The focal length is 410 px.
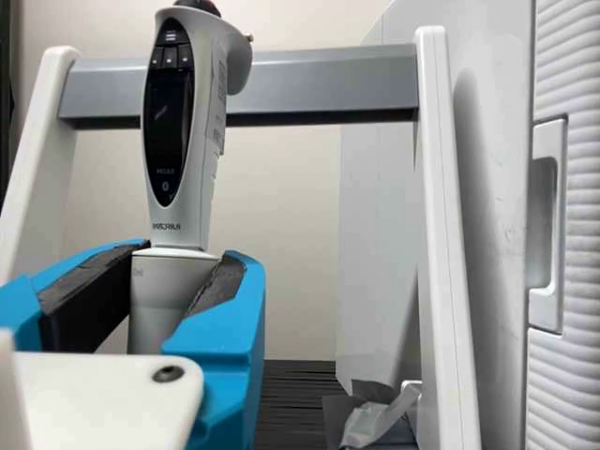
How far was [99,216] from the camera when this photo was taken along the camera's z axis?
894mm

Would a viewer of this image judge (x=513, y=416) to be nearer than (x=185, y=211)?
No

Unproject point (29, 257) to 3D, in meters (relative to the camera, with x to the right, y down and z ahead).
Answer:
(-0.174, 0.020, 0.267)

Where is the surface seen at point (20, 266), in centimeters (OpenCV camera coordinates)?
(-17.6, 2.6, 26.1)

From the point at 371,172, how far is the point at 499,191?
7.99 inches

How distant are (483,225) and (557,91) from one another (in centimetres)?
8.8

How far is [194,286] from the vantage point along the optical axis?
0.396 feet

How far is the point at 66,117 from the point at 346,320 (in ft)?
1.244

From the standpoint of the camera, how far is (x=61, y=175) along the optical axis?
29.5cm

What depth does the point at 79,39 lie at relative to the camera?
37.85 inches

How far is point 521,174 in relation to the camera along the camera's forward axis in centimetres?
23.4

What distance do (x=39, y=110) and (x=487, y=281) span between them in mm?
321

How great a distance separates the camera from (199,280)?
0.121m

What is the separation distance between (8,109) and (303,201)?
2.341 feet

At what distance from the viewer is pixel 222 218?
91.1cm

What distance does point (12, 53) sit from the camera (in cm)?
97.4

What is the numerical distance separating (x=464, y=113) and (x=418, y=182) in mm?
73

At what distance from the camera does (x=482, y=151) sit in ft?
0.879

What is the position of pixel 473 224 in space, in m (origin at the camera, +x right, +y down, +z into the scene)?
(0.116, -0.001, 0.275)

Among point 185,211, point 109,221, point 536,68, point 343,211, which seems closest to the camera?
point 185,211

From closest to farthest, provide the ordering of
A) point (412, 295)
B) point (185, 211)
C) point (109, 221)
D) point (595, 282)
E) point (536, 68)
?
1. point (185, 211)
2. point (595, 282)
3. point (536, 68)
4. point (412, 295)
5. point (109, 221)

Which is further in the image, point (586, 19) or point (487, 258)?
point (487, 258)

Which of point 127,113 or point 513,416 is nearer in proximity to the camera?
point 513,416
